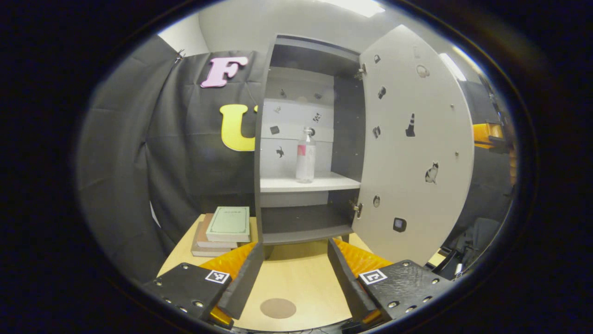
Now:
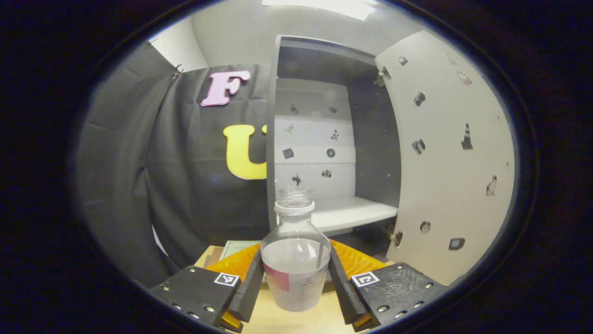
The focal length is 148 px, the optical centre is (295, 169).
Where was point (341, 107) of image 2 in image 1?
[325, 94]
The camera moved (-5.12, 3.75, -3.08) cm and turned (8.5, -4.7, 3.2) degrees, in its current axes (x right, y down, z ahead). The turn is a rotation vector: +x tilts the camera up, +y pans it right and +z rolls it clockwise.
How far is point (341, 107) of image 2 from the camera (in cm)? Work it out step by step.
Same point in image 1: (325, 94)
Lens distortion: too large to triangulate
Depth: about 64.9 cm
